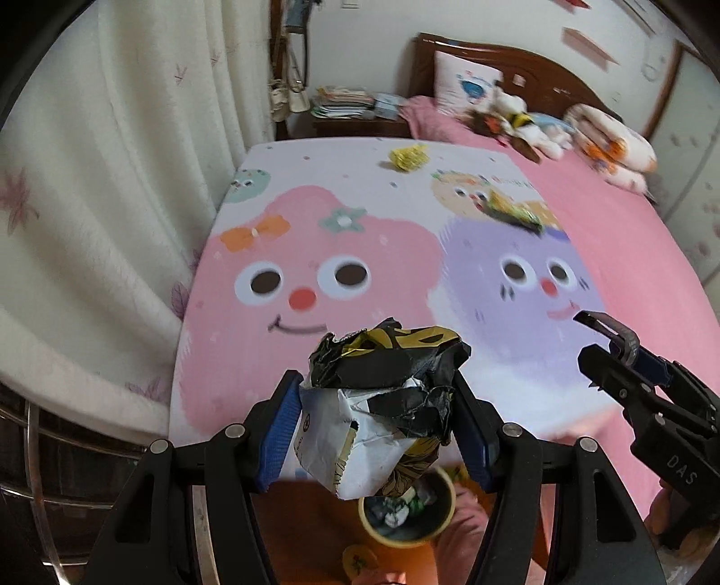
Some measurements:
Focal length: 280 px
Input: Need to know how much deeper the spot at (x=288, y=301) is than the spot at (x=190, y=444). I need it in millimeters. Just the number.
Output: 101
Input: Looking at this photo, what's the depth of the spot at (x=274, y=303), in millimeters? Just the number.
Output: 322
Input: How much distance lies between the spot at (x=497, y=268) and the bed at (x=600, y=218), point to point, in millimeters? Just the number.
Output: 897
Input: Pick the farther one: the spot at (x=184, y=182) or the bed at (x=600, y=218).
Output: bed at (x=600, y=218)
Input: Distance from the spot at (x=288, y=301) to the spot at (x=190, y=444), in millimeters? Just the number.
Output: 206
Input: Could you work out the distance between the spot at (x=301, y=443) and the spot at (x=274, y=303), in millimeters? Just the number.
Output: 247
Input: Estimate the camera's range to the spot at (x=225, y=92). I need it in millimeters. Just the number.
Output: 440
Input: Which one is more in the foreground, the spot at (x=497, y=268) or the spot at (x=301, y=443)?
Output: spot at (x=301, y=443)
